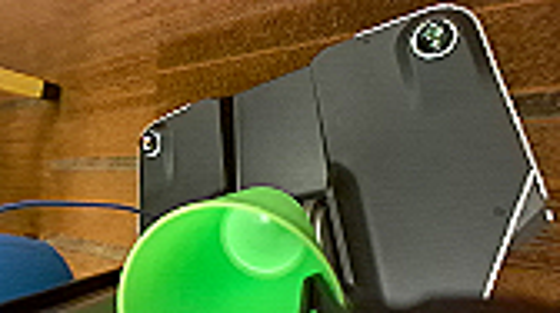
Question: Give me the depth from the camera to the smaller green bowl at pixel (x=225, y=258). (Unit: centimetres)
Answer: 17.8

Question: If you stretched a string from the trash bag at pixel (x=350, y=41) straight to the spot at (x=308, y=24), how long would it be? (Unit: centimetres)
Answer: Not in this picture.

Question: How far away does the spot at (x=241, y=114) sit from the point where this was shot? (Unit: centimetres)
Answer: 59.7

